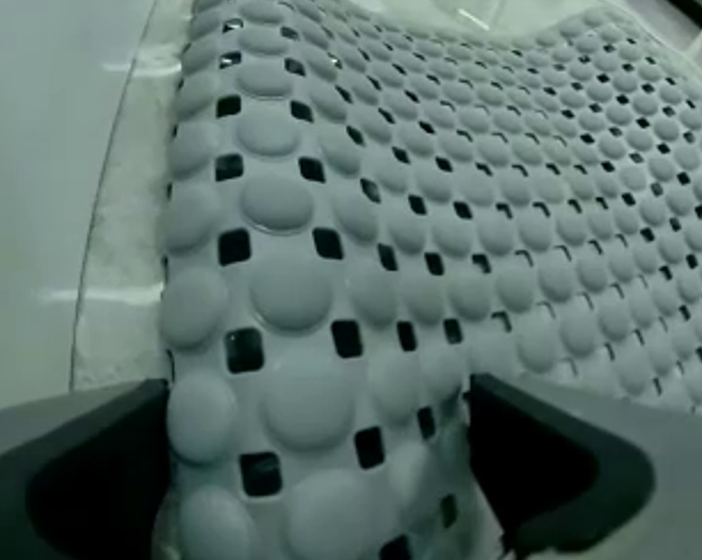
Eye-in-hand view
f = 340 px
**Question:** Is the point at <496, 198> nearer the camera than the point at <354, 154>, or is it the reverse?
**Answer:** point at <354, 154>

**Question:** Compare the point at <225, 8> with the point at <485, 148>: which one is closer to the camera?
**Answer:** point at <225, 8>

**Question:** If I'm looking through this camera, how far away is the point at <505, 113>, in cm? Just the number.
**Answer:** 18.2

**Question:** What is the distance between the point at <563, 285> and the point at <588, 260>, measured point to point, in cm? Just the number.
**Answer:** 2.4

